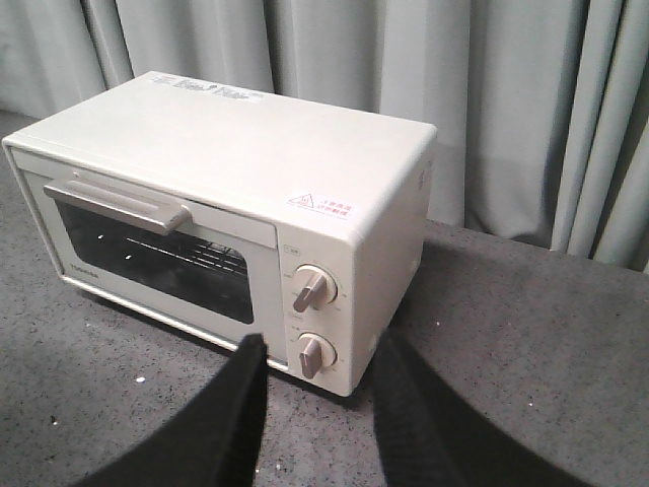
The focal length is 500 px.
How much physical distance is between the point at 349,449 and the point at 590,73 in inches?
18.11

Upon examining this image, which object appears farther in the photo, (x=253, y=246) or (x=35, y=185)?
(x=35, y=185)

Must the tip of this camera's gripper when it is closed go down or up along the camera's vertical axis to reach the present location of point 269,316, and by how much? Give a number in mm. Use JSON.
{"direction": "down", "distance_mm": 41}

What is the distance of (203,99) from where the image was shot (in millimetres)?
535

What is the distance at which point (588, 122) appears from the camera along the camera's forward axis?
56.5cm

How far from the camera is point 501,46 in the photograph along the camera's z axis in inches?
23.09

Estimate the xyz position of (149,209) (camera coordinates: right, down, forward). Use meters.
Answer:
(-0.135, -0.017, 0.392)

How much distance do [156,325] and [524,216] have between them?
19.40 inches

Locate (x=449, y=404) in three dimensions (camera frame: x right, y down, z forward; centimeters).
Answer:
(2.0, 2.7, 7.9)

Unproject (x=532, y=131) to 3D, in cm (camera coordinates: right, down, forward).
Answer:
(26.0, -12.3, 61.9)

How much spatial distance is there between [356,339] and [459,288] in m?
0.230

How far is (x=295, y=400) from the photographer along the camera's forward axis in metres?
0.472

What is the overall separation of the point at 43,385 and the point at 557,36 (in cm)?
64.3

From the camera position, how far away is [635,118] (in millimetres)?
561

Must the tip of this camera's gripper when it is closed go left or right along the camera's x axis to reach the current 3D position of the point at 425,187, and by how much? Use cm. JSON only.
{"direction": "right", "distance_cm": 10.0}

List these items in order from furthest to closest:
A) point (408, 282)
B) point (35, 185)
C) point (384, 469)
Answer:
point (408, 282), point (35, 185), point (384, 469)

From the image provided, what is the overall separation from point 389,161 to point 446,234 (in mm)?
272

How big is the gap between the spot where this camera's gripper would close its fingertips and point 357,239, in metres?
0.233

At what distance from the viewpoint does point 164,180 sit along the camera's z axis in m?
0.401

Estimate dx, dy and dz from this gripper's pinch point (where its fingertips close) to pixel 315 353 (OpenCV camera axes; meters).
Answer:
(-0.008, 0.069, 0.296)

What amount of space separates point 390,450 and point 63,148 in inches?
16.98

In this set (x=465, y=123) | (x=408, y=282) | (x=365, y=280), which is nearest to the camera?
(x=365, y=280)

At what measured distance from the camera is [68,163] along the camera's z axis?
429 mm

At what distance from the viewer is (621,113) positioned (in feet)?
1.796

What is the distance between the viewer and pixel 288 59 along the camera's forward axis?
26.98 inches

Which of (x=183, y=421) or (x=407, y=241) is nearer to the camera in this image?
(x=183, y=421)
